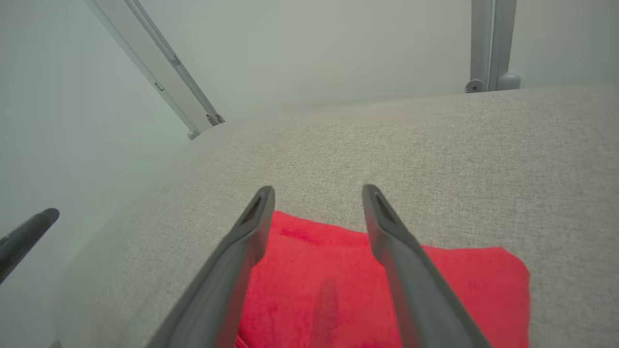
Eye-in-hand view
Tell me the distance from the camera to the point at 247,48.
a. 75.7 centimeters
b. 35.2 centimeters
a
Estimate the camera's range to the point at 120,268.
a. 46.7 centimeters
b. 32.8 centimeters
b
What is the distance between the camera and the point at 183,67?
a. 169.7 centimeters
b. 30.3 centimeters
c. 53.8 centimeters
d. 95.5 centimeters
d
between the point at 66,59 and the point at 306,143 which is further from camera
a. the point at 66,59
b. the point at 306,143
a
